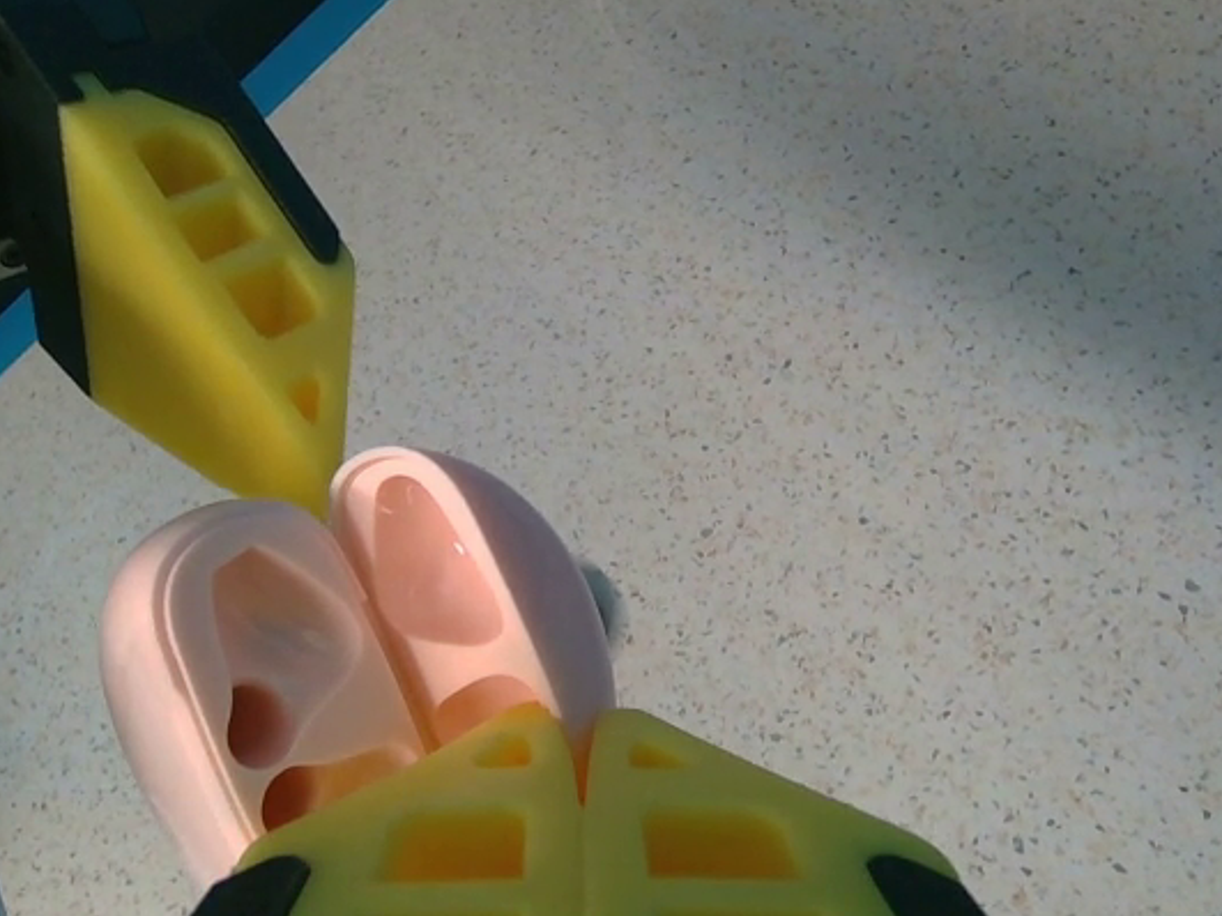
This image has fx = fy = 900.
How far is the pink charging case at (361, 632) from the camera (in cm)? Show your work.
Real span ~ 4.5 cm
Edge pixels: (118, 730), (567, 550)
Span in pixels = sqrt((567 - 118)**2 + (730 - 550)**2) = 484 px
Depth = focal length * real span / span in pixels = 900 * 4.5 / 484 = 8.4 cm
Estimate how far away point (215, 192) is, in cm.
12.2
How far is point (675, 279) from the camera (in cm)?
44.1
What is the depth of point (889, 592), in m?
0.340
